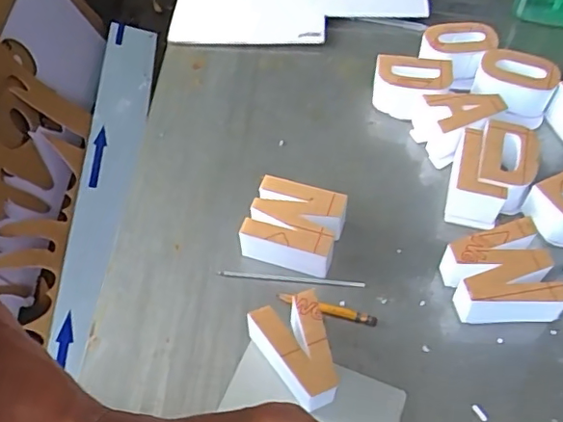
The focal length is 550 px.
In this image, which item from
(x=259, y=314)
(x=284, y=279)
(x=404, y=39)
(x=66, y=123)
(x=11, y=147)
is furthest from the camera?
(x=66, y=123)

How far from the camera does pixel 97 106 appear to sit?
1759mm

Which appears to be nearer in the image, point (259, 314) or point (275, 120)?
point (259, 314)

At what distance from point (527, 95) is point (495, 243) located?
0.732 feet

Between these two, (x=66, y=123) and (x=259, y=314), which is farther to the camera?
(x=66, y=123)

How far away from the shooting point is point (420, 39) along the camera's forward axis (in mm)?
672

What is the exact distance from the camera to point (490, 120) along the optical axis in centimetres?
57.3

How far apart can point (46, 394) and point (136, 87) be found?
1.607 meters

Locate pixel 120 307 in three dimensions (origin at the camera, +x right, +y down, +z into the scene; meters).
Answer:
(-0.144, 0.087, 0.495)

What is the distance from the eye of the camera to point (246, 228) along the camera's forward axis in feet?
1.637

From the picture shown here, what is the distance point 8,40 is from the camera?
1410mm

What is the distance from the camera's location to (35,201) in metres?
1.391

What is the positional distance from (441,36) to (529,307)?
0.347 m

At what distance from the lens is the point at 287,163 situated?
59.7 cm

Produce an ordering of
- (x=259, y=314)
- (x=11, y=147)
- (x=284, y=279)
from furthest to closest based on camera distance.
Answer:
1. (x=11, y=147)
2. (x=284, y=279)
3. (x=259, y=314)

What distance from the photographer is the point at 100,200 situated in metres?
1.794

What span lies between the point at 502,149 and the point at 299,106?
0.224m

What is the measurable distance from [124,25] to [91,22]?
115 millimetres

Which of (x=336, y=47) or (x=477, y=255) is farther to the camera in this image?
(x=336, y=47)

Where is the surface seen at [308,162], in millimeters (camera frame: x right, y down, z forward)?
(29, -53, 599)

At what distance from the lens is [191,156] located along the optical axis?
0.604 metres

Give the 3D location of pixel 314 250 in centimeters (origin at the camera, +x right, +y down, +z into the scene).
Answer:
(2.9, 3.4, 48.8)

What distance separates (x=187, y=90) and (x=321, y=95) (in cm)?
16.1
